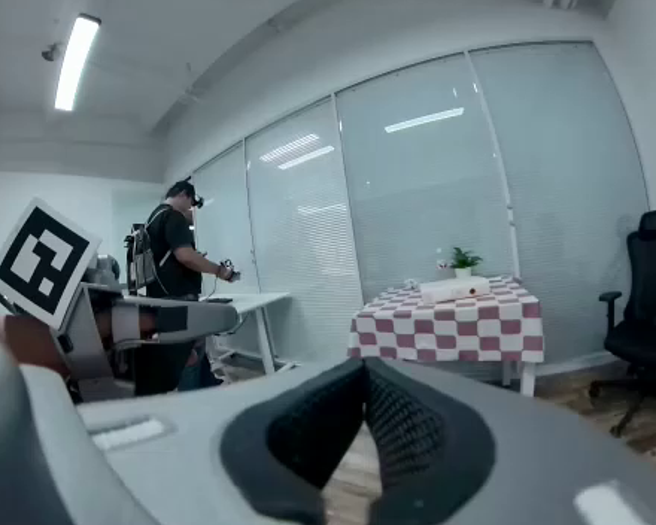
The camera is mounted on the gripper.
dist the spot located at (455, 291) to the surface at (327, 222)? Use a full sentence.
The real-world distance between the spot located at (455, 291) and the surface at (327, 222) is approximately 1.12 m.
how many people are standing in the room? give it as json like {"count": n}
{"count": 1}
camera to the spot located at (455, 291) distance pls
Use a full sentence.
From the lens, the spot located at (455, 291) is about 0.92 m away.
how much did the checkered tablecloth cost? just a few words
can't tell from the photo
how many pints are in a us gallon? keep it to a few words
8 pints
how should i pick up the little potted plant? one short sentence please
grip it gently by the pot and keep it upright, without squeezing the leaves.
